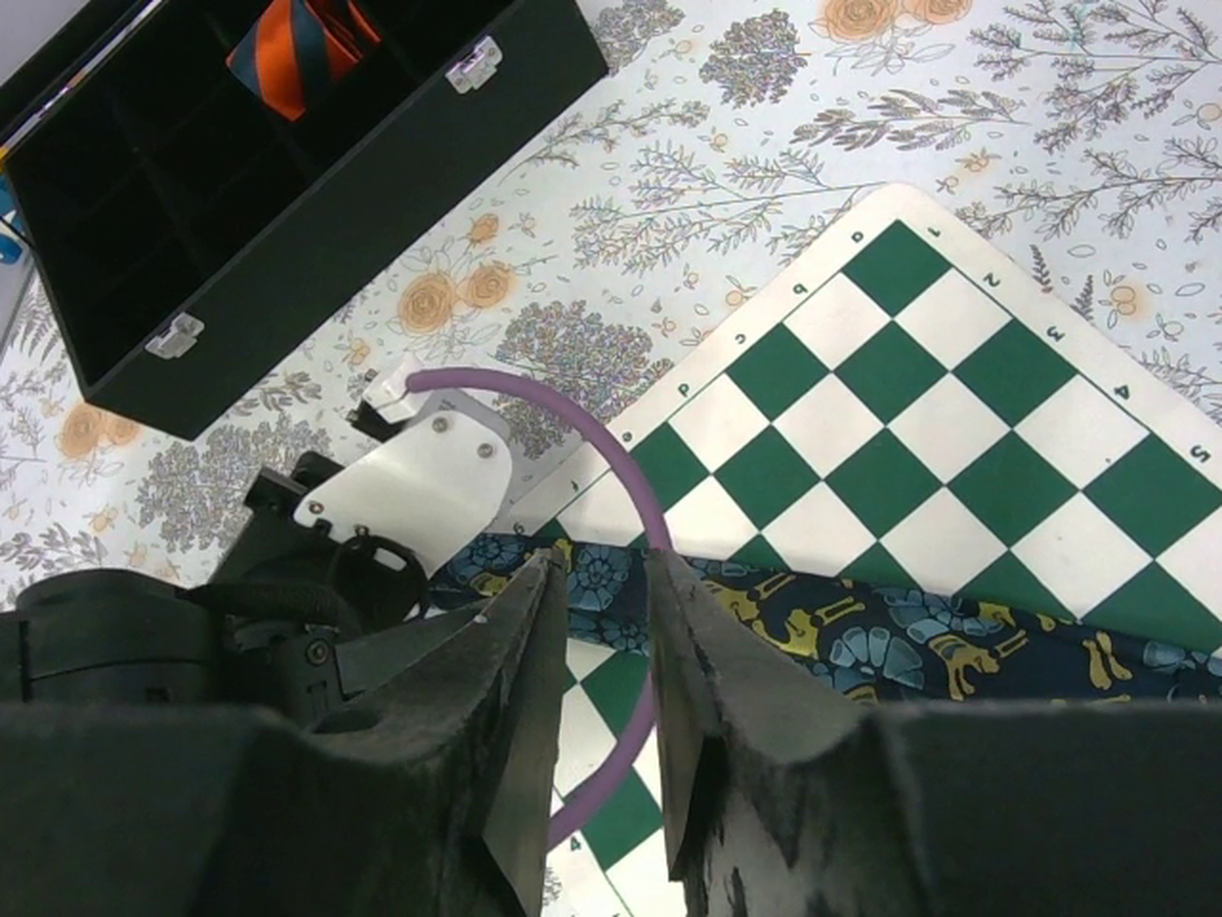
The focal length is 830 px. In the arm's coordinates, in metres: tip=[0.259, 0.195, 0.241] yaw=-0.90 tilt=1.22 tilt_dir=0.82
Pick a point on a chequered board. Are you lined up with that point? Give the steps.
Chequered board: pixel (907, 430)
Spot straight below the gripper: (807, 667)
Gap right in the picture ~ 0.052 m
Gap up in the picture ~ 0.101 m
Picture right, in the arm's axes = (cos(yaw), sin(yaw)) = (cos(-0.90), sin(-0.90)) = (0.622, -0.783)
Picture up, in the arm's axes = (-sin(yaw), cos(yaw)) = (0.783, 0.622)
Move = gap right * picture right + gap up * picture up = 0.052 * (0.622, -0.783) + 0.101 * (0.783, 0.622) = (0.111, 0.022) m
Goal = tip + move = (0.259, 0.195) + (0.111, 0.022) = (0.370, 0.217) m
Distance to move = sqrt(0.111**2 + 0.022**2) = 0.113 m
Lined up (within 0.02 m)? 0.113 >= 0.02, so no
